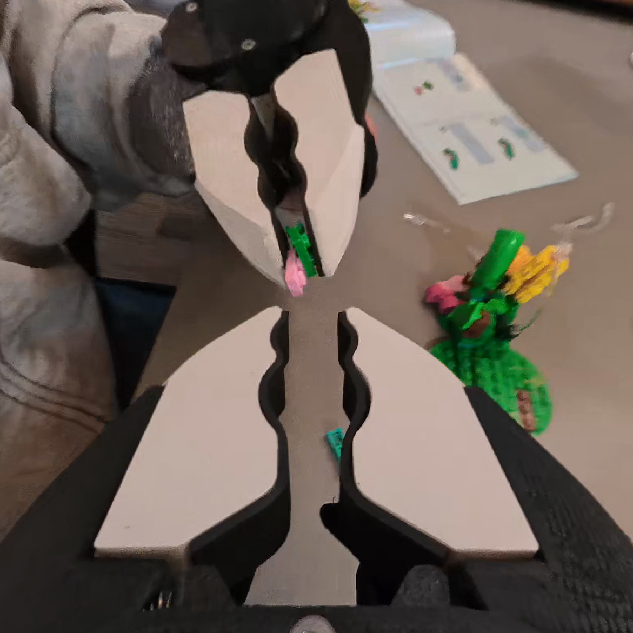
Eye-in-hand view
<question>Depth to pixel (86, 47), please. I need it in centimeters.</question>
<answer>27.1 centimeters</answer>
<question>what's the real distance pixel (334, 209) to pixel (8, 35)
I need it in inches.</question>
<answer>10.4 inches</answer>
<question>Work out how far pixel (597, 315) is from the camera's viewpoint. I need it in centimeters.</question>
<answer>29.6 centimeters</answer>
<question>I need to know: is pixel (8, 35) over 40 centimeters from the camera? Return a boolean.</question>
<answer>false</answer>
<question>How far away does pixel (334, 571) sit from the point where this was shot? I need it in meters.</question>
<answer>0.187 meters</answer>
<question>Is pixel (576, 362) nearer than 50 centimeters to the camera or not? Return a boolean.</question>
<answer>true</answer>
